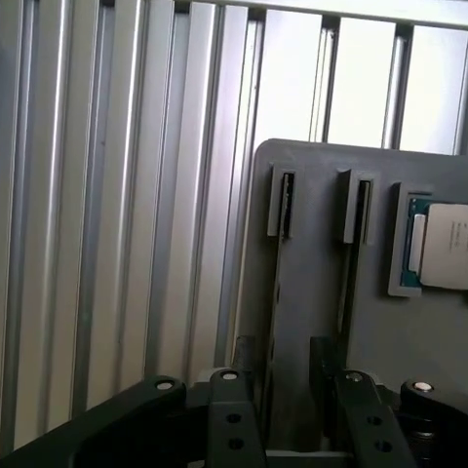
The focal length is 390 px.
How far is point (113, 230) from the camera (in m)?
0.211
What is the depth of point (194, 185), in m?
0.210
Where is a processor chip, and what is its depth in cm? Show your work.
Location: (461, 239)
Edges: (455, 289), (466, 205)
Span in pixels = sqrt((466 - 455)**2 + (289 - 205)**2) = 85 px
Physical span ~ 4.2 cm
Distance from the camera = focal length * physical span / span in pixels = 390 * 4.2 / 85 = 19.3 cm
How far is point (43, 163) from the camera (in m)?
0.209
